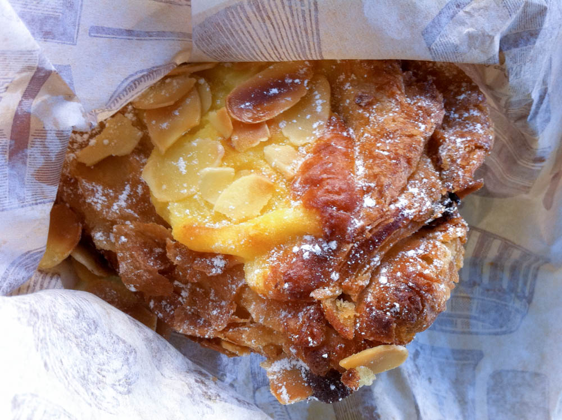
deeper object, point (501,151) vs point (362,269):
point (501,151)
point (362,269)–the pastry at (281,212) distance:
23 mm
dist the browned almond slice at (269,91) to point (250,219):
32 mm
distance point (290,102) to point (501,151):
82 mm
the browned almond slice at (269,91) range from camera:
203 mm
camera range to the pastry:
195 mm
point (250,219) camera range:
197 mm
